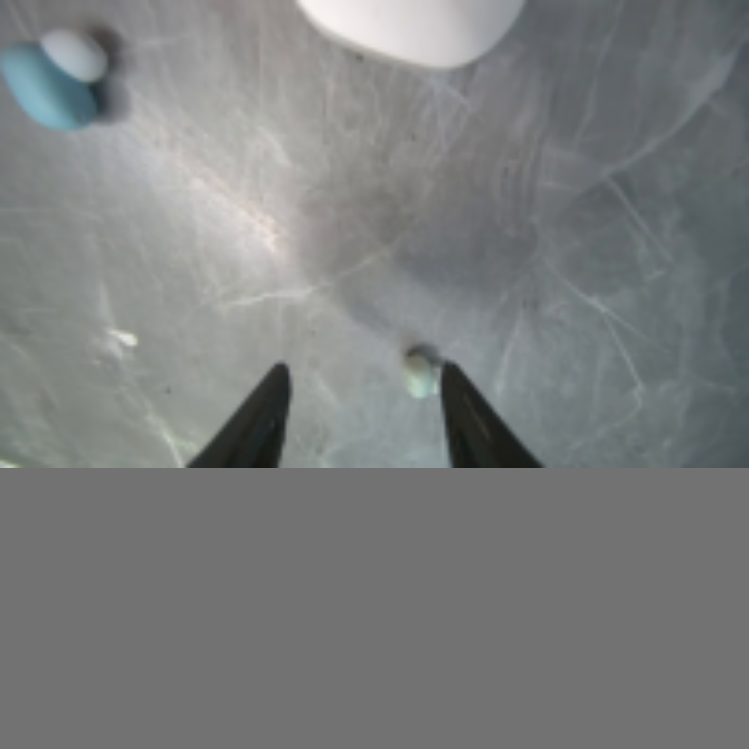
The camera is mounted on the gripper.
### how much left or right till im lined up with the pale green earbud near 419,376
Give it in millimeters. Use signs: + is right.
29

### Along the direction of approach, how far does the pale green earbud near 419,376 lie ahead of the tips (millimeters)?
27

